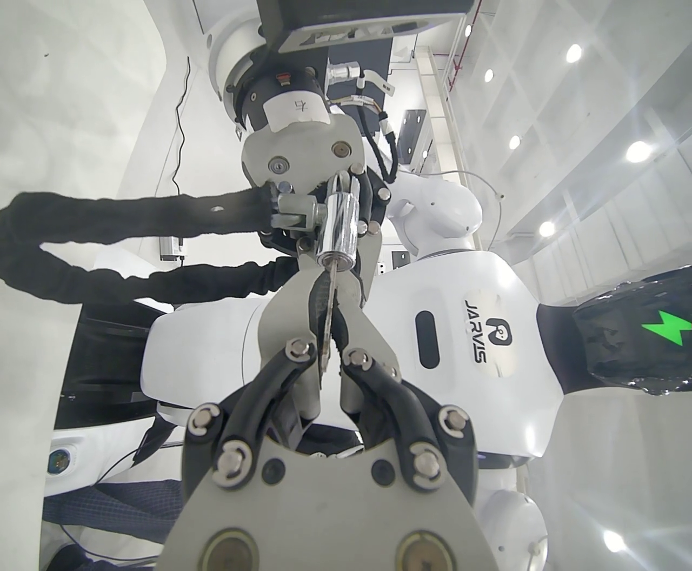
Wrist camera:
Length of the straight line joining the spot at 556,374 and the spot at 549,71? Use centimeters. About 568.7 cm.
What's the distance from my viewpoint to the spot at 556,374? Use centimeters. 34.1 cm or so.
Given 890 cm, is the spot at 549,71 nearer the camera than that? yes
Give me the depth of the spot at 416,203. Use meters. Somewhere near 0.439 m.
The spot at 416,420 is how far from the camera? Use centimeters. The depth is 6.7 cm.
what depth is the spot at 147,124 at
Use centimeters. It's 115.6 cm away.
